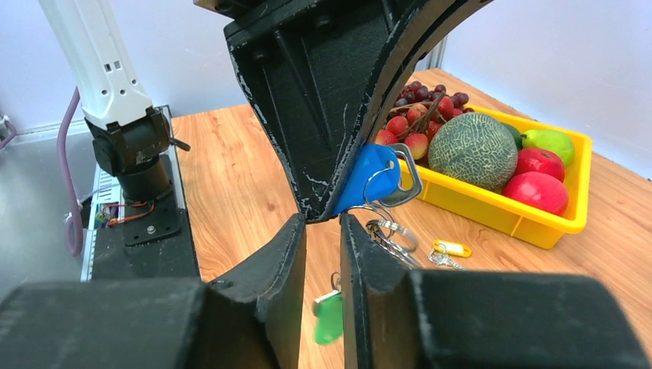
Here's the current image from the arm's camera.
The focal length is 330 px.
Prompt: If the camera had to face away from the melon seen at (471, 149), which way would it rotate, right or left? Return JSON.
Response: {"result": "left"}

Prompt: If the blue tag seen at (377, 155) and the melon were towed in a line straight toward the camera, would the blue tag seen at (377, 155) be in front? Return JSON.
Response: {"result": "yes"}

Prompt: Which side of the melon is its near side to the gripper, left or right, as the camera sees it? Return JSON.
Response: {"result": "left"}

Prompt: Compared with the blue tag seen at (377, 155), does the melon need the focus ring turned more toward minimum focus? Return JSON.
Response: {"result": "no"}

